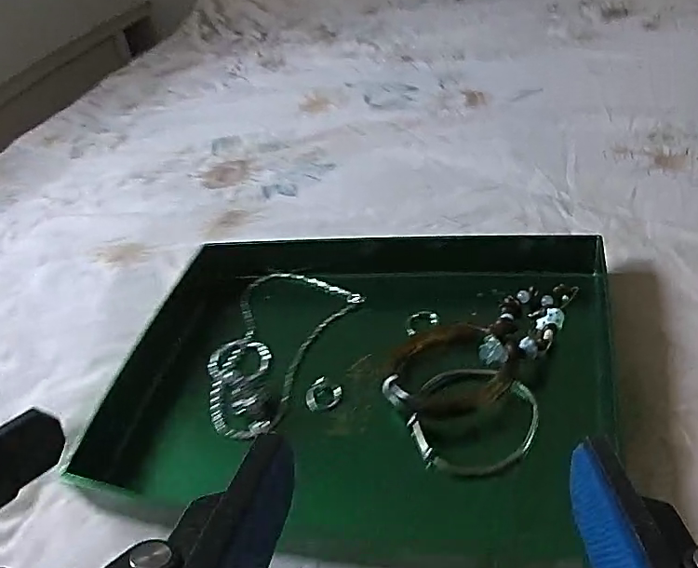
please estimate depth for pixel x=86, y=101
Measure in millimetres. Leave out the unit.
Answer: 1102
Which is nearer to us in this shot, pixel x=688, y=284 or pixel x=486, y=202?
Answer: pixel x=688, y=284
Depth comparison between pixel x=690, y=374 and pixel x=611, y=70: which is farther?
Answer: pixel x=611, y=70
Check whether the distance from the camera to pixel x=328, y=321 is below 170 mm.
Answer: No
